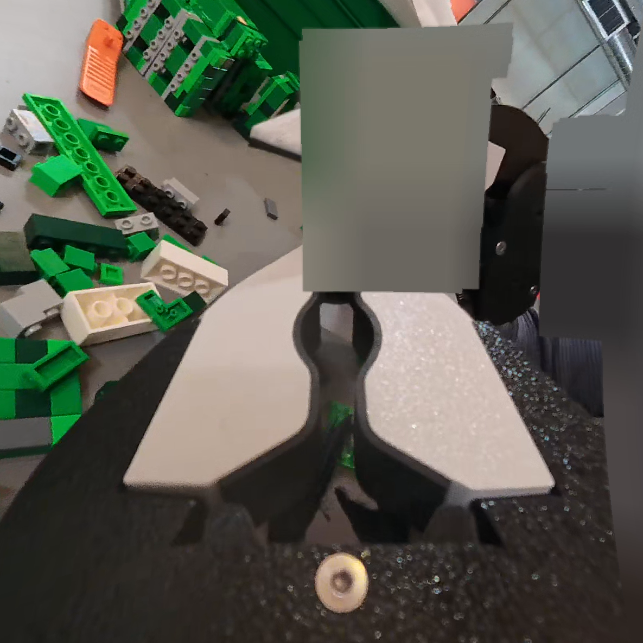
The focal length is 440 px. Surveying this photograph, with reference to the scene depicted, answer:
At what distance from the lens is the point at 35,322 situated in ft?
0.444

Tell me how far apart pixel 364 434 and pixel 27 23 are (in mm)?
272

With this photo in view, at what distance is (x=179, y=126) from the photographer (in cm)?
26.6

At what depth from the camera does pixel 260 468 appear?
69 millimetres

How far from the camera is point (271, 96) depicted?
300mm

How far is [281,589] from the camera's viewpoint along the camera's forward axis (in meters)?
0.053

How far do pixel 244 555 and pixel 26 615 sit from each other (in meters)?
0.025

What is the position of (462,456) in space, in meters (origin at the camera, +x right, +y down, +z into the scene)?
(0.022, 0.020, 0.069)

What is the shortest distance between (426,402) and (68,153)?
18.6 centimetres

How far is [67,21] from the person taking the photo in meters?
0.240

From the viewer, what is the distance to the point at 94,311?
0.146m

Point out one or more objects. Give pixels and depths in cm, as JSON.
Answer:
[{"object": "larger green build", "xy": [193, 46], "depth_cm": 25.5}, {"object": "orange separator", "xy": [100, 63], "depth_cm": 23.2}]

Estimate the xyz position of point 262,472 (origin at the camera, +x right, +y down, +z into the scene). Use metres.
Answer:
(-0.009, 0.022, 0.069)

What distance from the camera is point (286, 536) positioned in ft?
0.529
